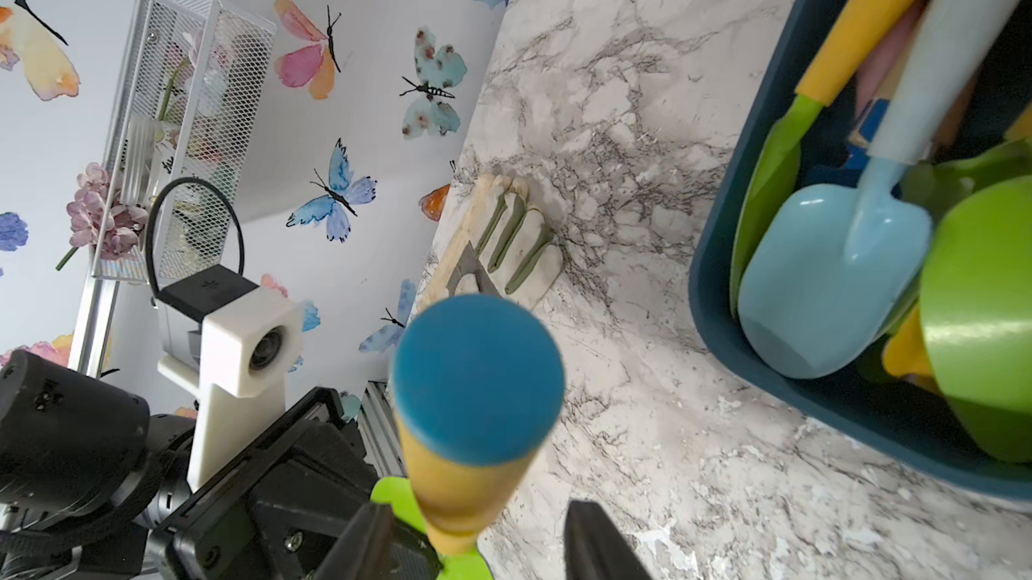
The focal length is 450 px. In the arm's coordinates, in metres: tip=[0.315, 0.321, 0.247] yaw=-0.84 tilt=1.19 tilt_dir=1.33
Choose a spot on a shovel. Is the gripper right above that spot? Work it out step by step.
Shovel: pixel (834, 265)
Where the gripper would land: (868, 511)
Error right in the picture ≈ 0.029 m (measured parallel to the ground, though from here the point appears left of the landing spot)
Error up in the picture ≈ 0.101 m
Picture right, in the arm's axes = (cos(yaw), sin(yaw)) = (cos(-0.84), sin(-0.84)) = (0.667, -0.745)
Picture up, in the arm's axes = (-sin(yaw), cos(yaw)) = (0.745, 0.667)
Move = error right × picture right + error up × picture up = 0.029 × (0.667, -0.745) + 0.101 × (0.745, 0.667) = (0.095, 0.046) m
New position = tip + move = (0.315, 0.321) + (0.095, 0.046) = (0.410, 0.367) m
Length of the move = √(0.095² + 0.046²) = 0.106 m
Lined up (within 0.02 m)? 0.106 ≥ 0.02, so no
